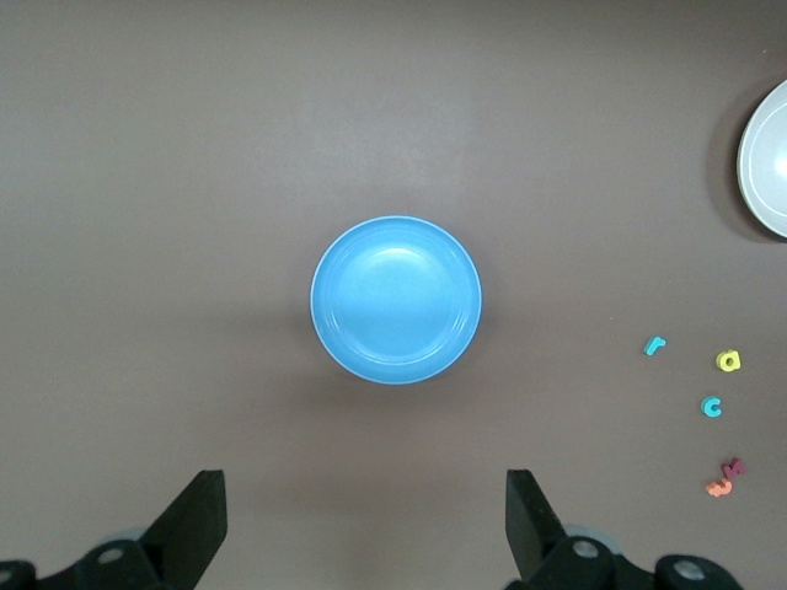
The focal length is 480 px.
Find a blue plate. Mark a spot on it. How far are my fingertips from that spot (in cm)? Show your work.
Where the fingertips would meet: at (367, 480), depth ≈ 16.4 cm
Blue plate: at (397, 285), depth ≈ 56.8 cm
Ahead = object depth - fingertip depth = 56.8 - 16.4 = 40.4 cm
Right of the fingertips ≈ 1.1 cm
Down from the fingertips ≈ -8.0 cm
Straight-line distance = sqrt(ahead^2 + right^2 + down^2) = sqrt(40.4^2 + 1.1^2 + (-8.0)^2) = 41.2 cm
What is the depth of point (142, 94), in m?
0.526
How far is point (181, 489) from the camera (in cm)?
60.5
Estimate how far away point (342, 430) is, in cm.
60.0
